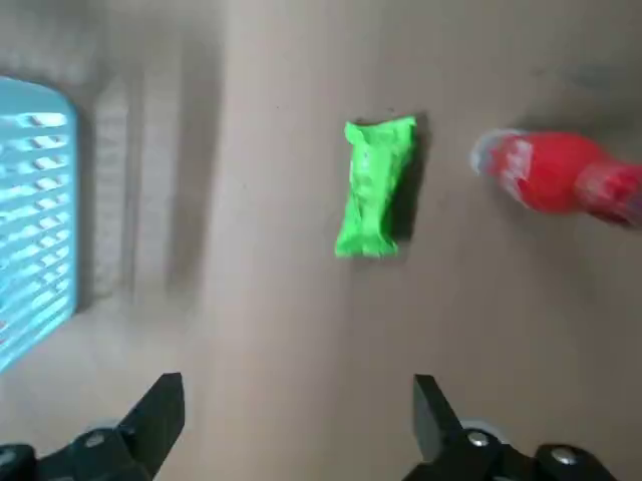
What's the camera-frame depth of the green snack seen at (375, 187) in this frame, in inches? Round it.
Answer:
13 in.
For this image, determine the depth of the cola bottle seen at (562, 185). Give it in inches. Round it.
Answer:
9 in.
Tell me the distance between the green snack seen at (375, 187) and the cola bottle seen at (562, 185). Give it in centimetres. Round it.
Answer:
14 cm.
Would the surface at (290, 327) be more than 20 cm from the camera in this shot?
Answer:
Yes.
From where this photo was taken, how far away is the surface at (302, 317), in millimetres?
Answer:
392 mm.
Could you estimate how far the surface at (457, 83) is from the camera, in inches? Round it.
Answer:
12 in.
